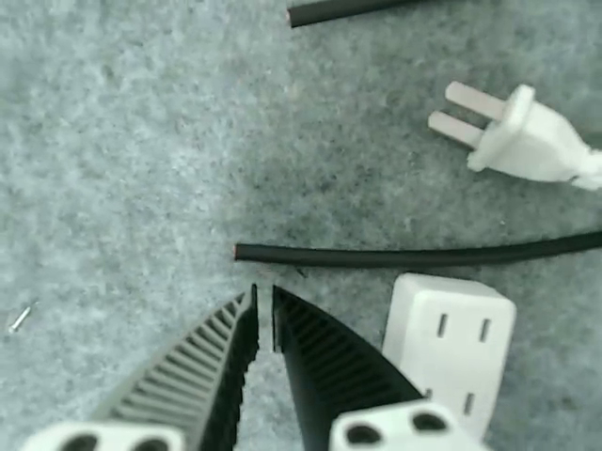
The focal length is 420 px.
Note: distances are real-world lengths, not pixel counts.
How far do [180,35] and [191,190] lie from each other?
0.04m

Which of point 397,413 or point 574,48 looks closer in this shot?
point 397,413

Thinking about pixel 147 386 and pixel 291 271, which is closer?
pixel 147 386

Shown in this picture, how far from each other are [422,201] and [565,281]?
54 mm

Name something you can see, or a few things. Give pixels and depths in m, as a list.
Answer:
- white outlet socket [451,343]: 0.116 m
- loose two-prong plug [522,141]: 0.105 m

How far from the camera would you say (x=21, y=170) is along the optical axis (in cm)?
12.2

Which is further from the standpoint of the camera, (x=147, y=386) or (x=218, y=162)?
(x=218, y=162)

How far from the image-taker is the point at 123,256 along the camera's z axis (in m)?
0.13

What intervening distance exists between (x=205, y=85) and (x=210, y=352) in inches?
2.84

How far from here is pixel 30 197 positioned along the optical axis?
0.12m

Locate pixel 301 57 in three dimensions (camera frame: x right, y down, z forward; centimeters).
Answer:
(0.1, -4.7, 11.8)

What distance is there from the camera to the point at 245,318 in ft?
0.35

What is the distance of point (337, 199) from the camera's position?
0.417ft

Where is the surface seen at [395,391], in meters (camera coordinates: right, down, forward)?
(0.019, 0.032, 0.083)

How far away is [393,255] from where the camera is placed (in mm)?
130

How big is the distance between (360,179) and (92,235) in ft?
0.27

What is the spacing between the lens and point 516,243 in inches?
5.21

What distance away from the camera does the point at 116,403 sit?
0.258 ft
